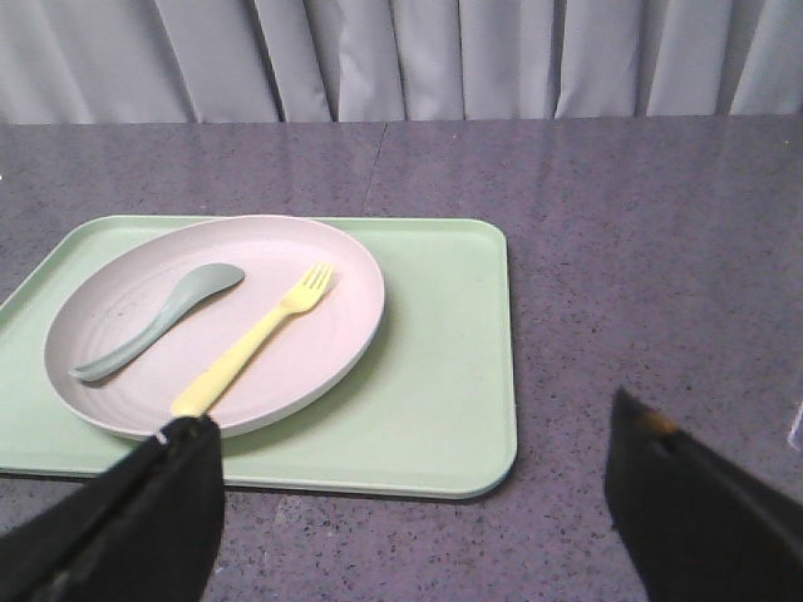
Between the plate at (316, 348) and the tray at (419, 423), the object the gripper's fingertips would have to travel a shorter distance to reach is the tray.
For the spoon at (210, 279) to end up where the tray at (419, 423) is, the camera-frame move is 15.6cm right, 8.8cm down and 10.3cm back.
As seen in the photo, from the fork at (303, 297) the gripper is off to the right.
